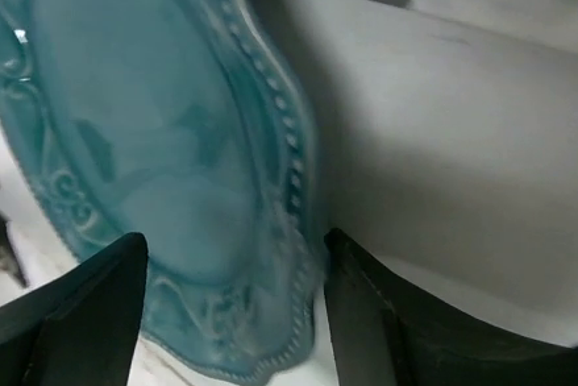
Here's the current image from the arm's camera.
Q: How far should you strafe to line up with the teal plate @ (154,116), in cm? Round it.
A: Just about 3cm left.
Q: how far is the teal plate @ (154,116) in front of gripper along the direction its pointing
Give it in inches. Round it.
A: It's 2in.
